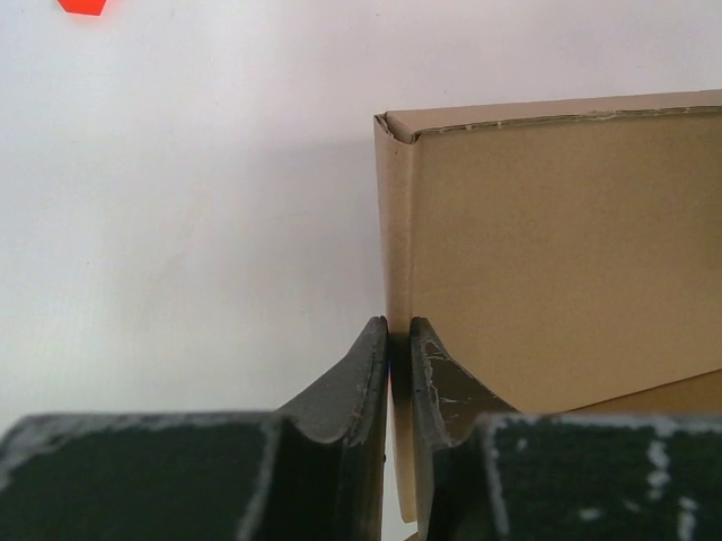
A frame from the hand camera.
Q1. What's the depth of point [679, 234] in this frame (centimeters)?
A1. 17.6

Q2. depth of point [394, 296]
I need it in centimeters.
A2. 13.2

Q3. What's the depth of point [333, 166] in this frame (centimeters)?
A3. 31.5

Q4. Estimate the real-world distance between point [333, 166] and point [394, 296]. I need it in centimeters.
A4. 20.0

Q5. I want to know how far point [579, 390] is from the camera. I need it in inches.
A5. 7.9

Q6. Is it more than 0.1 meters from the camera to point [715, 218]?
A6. Yes.

